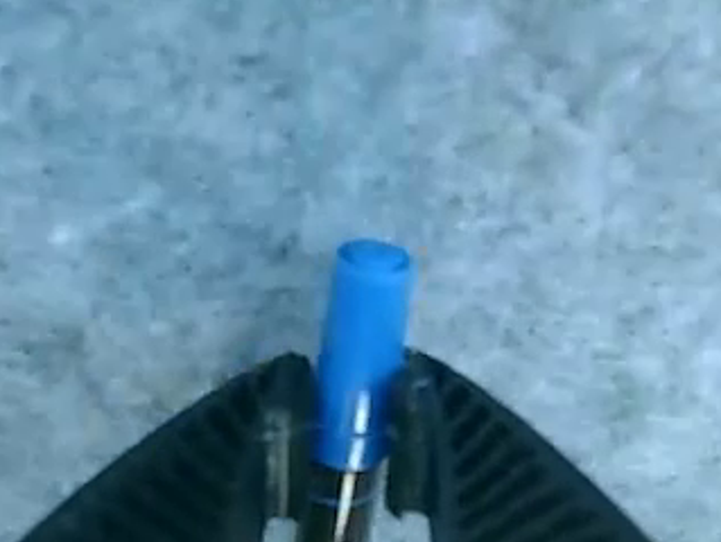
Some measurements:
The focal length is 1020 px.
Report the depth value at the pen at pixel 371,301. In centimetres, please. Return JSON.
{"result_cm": 11.9}

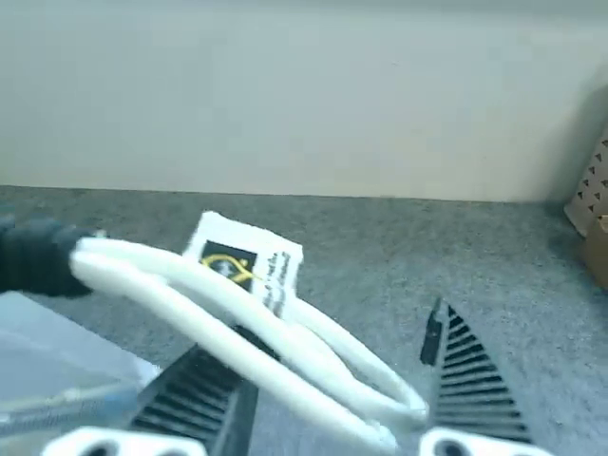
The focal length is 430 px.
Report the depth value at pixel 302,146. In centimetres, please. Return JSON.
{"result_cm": 47.1}

